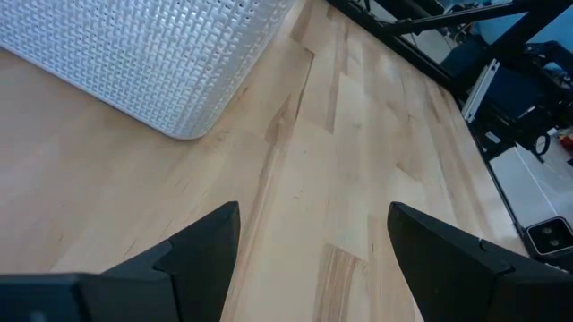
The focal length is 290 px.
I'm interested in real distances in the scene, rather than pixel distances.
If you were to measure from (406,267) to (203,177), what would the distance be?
0.147 metres

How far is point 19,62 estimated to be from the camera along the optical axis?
18.0cm

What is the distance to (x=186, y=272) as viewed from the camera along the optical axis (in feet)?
0.206

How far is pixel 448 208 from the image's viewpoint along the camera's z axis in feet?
1.173

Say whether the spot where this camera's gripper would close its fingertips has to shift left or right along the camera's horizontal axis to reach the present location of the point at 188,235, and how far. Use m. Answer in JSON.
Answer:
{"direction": "left", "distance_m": 0.037}

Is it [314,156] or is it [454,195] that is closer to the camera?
[314,156]

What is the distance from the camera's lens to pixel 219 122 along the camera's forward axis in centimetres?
24.1

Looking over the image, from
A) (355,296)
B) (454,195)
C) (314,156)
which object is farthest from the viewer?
(454,195)

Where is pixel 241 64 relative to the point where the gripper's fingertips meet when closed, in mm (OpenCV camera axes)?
(-36, -74, 49)

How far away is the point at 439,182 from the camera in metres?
0.388

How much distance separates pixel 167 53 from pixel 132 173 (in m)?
0.077

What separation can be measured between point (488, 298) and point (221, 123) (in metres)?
0.215

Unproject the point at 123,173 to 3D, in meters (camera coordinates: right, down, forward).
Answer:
(-0.099, 0.006, 0.172)

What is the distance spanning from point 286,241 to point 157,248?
5.61 inches

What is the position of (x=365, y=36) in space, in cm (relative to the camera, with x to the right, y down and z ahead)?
(17.2, -28.7, 64.6)

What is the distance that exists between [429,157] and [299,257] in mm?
306

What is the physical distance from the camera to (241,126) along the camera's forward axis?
0.252 m

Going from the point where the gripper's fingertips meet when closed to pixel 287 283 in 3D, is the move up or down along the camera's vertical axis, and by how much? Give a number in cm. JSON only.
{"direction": "down", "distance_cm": 5.7}

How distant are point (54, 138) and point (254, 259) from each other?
0.448ft

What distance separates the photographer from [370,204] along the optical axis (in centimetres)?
28.1

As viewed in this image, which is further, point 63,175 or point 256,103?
point 256,103

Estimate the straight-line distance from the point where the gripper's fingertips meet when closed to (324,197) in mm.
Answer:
145

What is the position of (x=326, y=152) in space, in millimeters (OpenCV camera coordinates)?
(38, -12, 295)

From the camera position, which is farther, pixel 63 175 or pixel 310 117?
pixel 310 117

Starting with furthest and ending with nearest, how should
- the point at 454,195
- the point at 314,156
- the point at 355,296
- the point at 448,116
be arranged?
the point at 448,116 > the point at 454,195 > the point at 314,156 > the point at 355,296

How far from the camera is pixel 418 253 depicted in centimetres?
8.5

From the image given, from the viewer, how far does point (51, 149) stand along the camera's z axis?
15.9 cm
